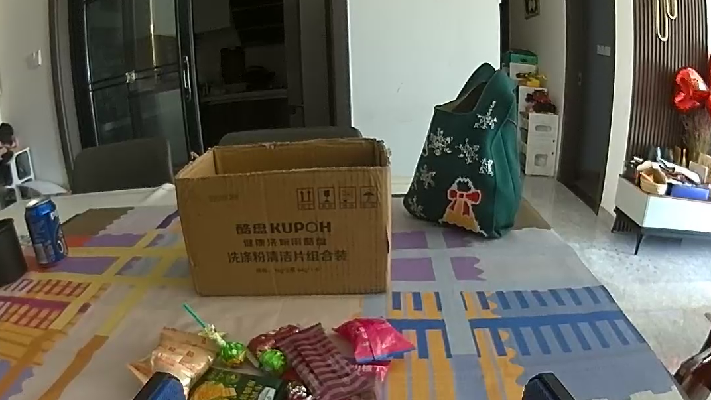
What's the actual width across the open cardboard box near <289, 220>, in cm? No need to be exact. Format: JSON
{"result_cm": 23}
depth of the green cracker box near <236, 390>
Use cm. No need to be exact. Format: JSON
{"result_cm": 32}
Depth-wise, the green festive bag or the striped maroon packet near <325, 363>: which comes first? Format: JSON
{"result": "striped maroon packet"}
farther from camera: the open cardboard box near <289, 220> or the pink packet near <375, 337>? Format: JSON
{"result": "open cardboard box"}
